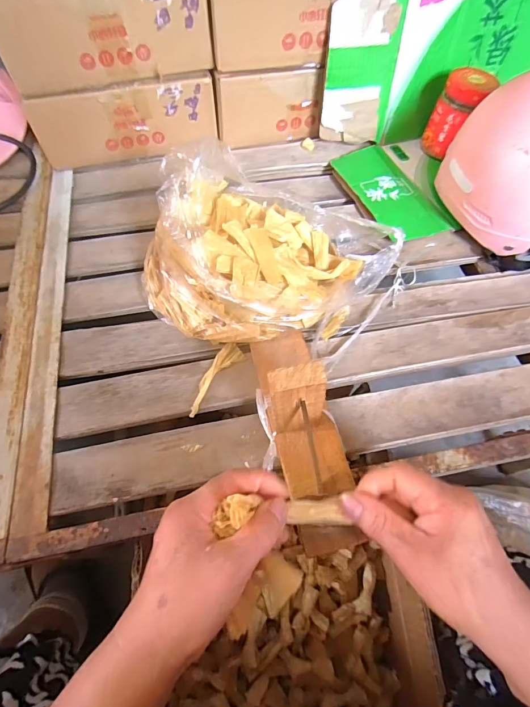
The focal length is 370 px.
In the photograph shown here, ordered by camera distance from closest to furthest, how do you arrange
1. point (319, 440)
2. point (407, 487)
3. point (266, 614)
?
point (407, 487) → point (319, 440) → point (266, 614)

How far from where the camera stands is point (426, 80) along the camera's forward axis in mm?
565

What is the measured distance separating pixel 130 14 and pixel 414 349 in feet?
1.739

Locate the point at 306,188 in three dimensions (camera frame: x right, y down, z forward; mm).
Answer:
(64, -255, 571)

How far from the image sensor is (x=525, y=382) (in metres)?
0.414

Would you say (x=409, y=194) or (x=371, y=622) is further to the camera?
(x=409, y=194)

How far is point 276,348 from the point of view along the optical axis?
1.306 ft

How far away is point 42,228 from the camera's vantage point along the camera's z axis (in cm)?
52.7

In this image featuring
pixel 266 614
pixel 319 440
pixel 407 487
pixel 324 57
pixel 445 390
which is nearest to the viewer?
pixel 407 487

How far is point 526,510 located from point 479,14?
0.762 meters

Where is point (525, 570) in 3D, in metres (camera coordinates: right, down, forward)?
(0.237, 0.197, 0.343)

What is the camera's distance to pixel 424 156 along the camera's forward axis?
0.601 meters

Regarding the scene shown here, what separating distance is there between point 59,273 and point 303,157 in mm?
408

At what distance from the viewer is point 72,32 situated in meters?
0.450

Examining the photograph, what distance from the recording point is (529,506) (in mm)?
624

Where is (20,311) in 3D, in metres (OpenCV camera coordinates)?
(-0.300, -0.051, 0.455)

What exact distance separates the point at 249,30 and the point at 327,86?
0.129 meters

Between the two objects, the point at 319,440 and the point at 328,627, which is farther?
the point at 328,627

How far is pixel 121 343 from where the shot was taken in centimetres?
43.5

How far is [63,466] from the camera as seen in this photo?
36.7 centimetres

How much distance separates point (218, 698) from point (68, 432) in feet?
1.133

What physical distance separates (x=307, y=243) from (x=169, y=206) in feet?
0.563

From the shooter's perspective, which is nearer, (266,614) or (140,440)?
(140,440)
